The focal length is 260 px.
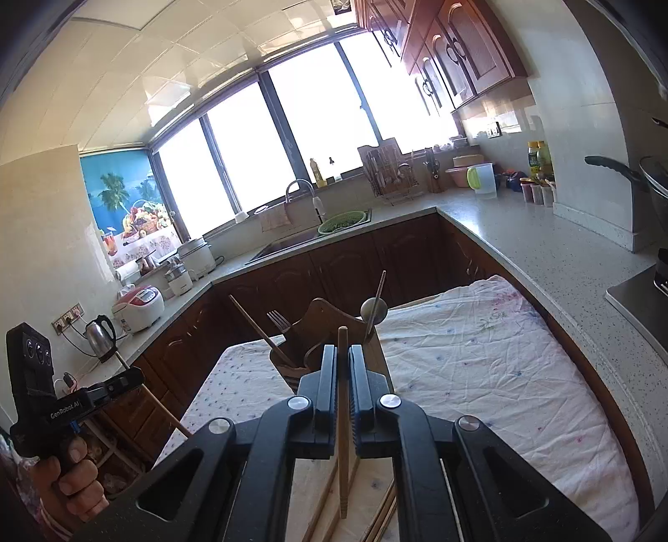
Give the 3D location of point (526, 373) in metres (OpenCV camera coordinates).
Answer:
(0.282, 0.132, 0.295)

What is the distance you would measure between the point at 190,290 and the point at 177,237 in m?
0.955

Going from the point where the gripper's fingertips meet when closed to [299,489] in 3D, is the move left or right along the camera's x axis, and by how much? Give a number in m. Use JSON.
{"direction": "left", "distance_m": 0.057}

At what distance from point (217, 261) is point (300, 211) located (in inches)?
32.95

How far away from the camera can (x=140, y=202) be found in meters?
1.705

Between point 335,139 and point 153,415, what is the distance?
2.135 m

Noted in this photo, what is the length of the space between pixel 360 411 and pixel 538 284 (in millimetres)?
478

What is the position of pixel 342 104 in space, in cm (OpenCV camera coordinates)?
(2.0, -140.0, 162.3)

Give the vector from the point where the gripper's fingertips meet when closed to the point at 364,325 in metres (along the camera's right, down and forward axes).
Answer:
(0.031, 0.014, 0.200)

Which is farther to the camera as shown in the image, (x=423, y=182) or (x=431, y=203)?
(x=423, y=182)

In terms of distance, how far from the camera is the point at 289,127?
173.3 centimetres

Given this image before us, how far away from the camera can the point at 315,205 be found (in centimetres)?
166.2

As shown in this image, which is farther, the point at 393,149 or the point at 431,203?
the point at 393,149

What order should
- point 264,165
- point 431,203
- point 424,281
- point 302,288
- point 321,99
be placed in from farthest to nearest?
point 264,165 → point 321,99 → point 302,288 → point 424,281 → point 431,203

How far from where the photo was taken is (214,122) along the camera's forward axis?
1.756 metres

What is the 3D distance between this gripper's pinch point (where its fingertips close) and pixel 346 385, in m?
0.016

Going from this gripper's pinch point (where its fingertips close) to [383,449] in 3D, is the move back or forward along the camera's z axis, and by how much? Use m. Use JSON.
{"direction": "back", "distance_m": 0.065}

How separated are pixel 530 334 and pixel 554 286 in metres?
0.102

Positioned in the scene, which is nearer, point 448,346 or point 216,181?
point 448,346

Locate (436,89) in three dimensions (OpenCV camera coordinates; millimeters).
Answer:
(555, -1135, 1078)

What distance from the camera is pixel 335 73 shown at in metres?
1.497

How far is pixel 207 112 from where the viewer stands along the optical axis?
1694mm

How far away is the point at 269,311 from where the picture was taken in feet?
5.218

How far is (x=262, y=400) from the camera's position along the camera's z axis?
0.469 meters

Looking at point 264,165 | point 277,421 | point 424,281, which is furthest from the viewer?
point 264,165

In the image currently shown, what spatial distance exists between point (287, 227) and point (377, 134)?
3.269 ft

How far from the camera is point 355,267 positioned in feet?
4.565
